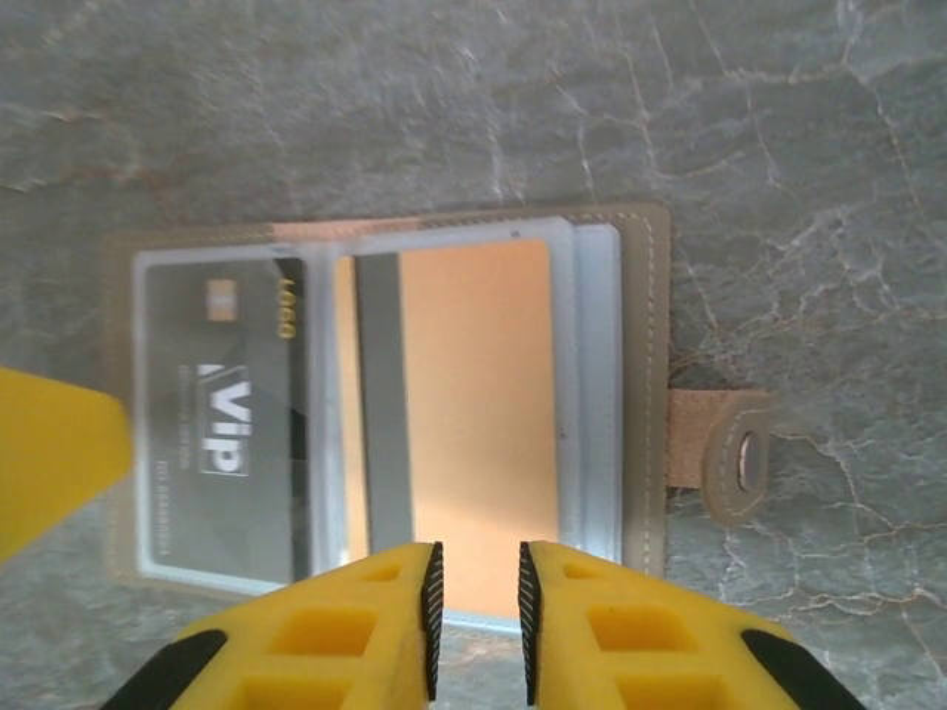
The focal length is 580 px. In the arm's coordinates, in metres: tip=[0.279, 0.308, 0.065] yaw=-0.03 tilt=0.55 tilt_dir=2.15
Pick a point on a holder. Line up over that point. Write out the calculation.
Holder: pixel (647, 372)
Spot straight below the gripper: (536, 505)
Error right in the image ~ 0.023 m
Error up in the image ~ 0.030 m
Image right, in the arm's axes = (cos(yaw), sin(yaw)) = (cos(-0.03), sin(-0.03)) = (1.000, -0.030)
Image up, in the arm's axes = (-sin(yaw), cos(yaw)) = (0.030, 1.000)
Move = error right * image right + error up * image up = 0.023 * (1.000, -0.030) + 0.030 * (0.030, 1.000) = (0.024, 0.029) m
New position = tip + move = (0.279, 0.308) + (0.024, 0.029) = (0.303, 0.337) m
Length of the move = sqrt(0.024**2 + 0.029**2) = 0.038 m
Lined up already (within 0.02 m)? 0.038 >= 0.02, so no
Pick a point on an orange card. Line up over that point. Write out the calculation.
Orange card: pixel (474, 416)
Spot straight below the gripper: (536, 505)
Error right in the image ~ -0.015 m
Error up in the image ~ 0.020 m
Image right, in the arm's axes = (cos(yaw), sin(yaw)) = (cos(-0.03), sin(-0.03)) = (1.000, -0.030)
Image up, in the arm's axes = (-sin(yaw), cos(yaw)) = (0.030, 1.000)
Move = error right * image right + error up * image up = -0.015 * (1.000, -0.030) + 0.020 * (0.030, 1.000) = (-0.014, 0.020) m
New position = tip + move = (0.279, 0.308) + (-0.014, 0.020) = (0.265, 0.328) m
Length of the move = sqrt((-0.014)**2 + 0.020**2) = 0.024 m
Lined up already (within 0.02 m)? 0.024 >= 0.02, so no
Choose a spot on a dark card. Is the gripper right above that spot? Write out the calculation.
Dark card: pixel (224, 429)
Spot straight below the gripper: (536, 505)
Error right in the image ~ -0.085 m
Error up in the image ~ 0.013 m
Image right, in the arm's axes = (cos(yaw), sin(yaw)) = (cos(-0.03), sin(-0.03)) = (1.000, -0.030)
Image up, in the arm's axes = (-sin(yaw), cos(yaw)) = (0.030, 1.000)
Move = error right * image right + error up * image up = -0.085 * (1.000, -0.030) + 0.013 * (0.030, 1.000) = (-0.085, 0.016) m
New position = tip + move = (0.279, 0.308) + (-0.085, 0.016) = (0.194, 0.324) m
Length of the move = sqrt((-0.085)**2 + 0.016**2) = 0.086 m
Lined up (within 0.02 m)? 0.086 >= 0.02, so no
